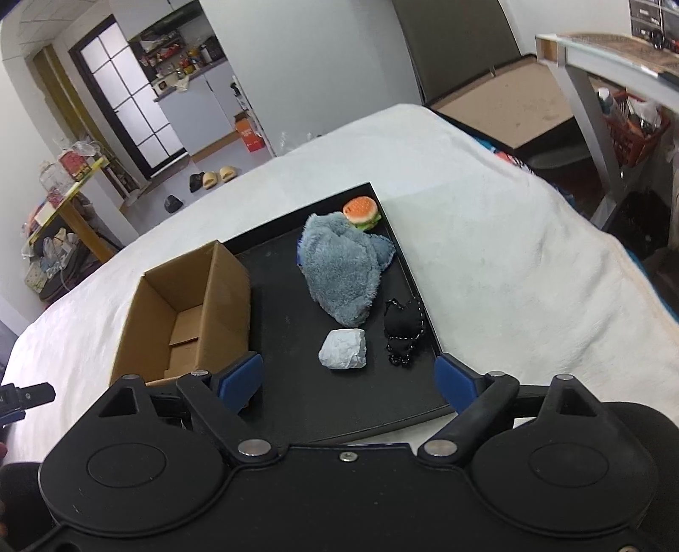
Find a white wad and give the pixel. (344, 350)
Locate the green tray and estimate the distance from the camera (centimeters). This image doesn't seem to have a green tray in it.
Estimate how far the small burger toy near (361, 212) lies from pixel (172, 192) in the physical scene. Straight line: 240.1 centimeters.
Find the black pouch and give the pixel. (403, 327)
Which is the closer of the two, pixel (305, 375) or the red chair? I don't see a red chair.
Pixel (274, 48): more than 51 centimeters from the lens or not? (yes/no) yes
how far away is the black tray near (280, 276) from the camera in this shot 44.3 centimeters, roughly.
